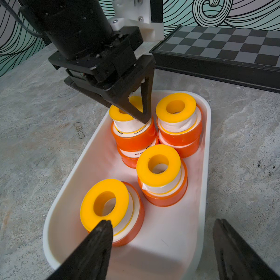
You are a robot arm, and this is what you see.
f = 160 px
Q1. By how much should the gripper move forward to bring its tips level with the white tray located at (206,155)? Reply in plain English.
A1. Projected onto the approach axis, the distance from the fingertips to the white tray located at (206,155) comes to 0.091 metres.

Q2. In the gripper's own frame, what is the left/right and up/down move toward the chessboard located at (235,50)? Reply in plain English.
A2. The gripper is lined up with the chessboard located at (235,50) once it moves 0.170 metres right and 0.095 metres up.

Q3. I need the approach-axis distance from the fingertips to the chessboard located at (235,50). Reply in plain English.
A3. The approach depth from the fingertips to the chessboard located at (235,50) is about 0.350 metres.

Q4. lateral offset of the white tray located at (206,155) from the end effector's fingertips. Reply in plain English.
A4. Measured sideways from the fingers, the position of the white tray located at (206,155) is 0.051 metres right.

